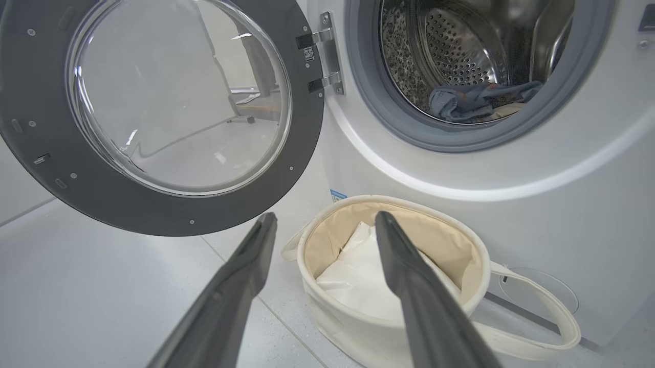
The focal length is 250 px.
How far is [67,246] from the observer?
1.062 m

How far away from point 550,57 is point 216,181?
0.714 m

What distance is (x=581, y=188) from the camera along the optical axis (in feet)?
0.927

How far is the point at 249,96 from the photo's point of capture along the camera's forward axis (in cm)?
41.1

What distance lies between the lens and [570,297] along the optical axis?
14.12 inches

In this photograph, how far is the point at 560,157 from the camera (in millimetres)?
297

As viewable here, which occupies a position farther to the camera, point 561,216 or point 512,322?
point 512,322

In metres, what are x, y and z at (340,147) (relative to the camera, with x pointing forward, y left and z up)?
(0.578, -0.035, 0.083)

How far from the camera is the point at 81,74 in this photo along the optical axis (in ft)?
0.987

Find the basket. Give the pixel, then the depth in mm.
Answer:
[460,255], 421 mm

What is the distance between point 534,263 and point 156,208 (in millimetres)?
592

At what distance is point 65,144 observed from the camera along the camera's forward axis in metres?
0.310

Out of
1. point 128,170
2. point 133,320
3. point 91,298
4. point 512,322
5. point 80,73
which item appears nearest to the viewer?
point 80,73

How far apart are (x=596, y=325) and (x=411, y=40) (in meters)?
0.706

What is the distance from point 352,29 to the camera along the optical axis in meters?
0.411

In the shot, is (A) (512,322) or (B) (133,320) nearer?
(A) (512,322)

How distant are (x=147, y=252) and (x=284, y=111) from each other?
2.694ft

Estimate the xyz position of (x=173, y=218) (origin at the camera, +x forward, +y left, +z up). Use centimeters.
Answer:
(41.1, 24.8, -5.7)
